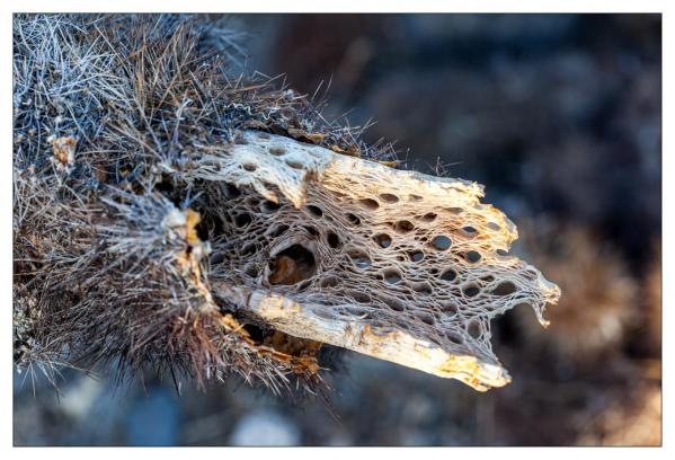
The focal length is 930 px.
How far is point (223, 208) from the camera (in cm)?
32.8
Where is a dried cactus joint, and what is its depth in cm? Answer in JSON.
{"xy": [229, 218], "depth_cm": 33.0}
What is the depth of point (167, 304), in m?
0.29
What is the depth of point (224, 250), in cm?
32.6
